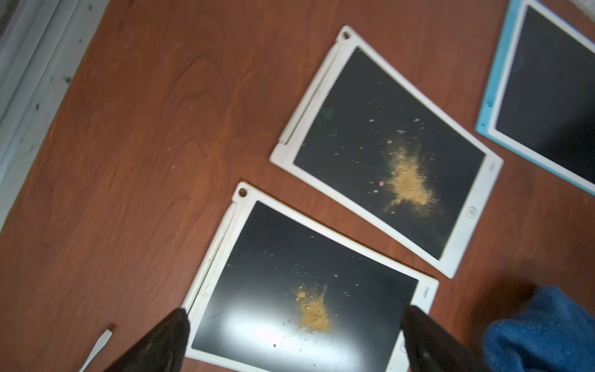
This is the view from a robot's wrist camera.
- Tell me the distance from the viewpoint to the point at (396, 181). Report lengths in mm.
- Its depth is about 250 mm.
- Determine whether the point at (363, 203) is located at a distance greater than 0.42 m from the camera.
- No
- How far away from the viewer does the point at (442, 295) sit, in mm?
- 264 mm.
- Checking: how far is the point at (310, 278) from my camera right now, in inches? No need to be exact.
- 9 in or so.
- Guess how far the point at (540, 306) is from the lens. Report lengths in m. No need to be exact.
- Close to 0.26 m.
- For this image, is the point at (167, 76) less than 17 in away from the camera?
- Yes
